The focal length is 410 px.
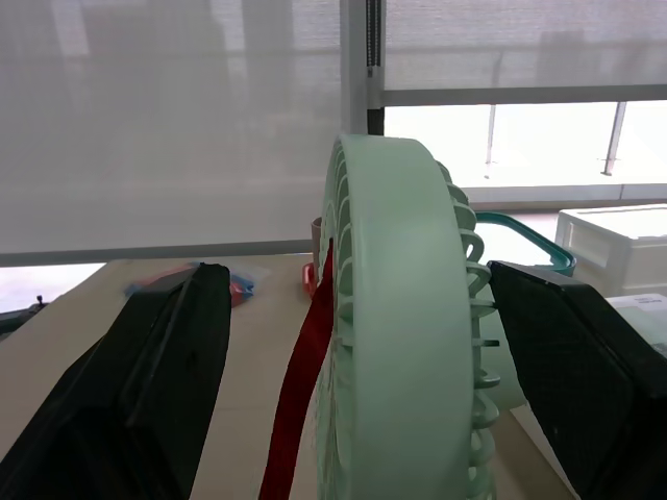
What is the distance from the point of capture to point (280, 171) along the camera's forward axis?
780 mm

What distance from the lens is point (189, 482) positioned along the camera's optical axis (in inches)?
2.61

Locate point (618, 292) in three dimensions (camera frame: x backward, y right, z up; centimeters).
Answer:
(-44.7, 31.4, -4.7)

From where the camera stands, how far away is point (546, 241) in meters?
0.514

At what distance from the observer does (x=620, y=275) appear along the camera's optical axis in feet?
1.462

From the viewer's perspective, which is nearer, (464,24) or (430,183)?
(430,183)

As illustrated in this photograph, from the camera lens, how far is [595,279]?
1.571 feet

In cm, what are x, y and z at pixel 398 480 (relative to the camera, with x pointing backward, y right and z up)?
(-6.8, 1.1, -3.9)

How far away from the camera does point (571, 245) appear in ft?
1.704

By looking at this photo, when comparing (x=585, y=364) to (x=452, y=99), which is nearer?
(x=585, y=364)

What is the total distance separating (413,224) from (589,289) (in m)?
0.033

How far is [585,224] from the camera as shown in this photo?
1.640 feet

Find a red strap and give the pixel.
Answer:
[303, 385]

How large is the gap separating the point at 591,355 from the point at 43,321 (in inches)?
23.28

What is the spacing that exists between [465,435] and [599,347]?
2.6cm

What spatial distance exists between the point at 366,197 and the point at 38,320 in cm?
56.3

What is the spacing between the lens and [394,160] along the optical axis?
0.093m

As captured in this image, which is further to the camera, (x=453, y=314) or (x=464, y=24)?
(x=464, y=24)
